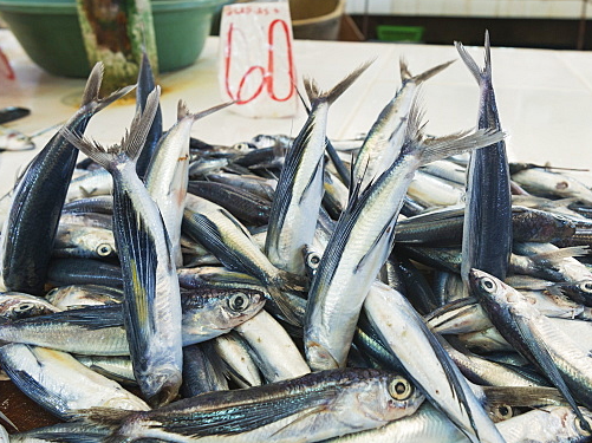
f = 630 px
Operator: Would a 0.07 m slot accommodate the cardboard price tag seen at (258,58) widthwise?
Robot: no
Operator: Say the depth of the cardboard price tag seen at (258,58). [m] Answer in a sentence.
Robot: That's 0.977 m.
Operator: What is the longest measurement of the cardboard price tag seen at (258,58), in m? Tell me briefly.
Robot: Probably 0.179 m.
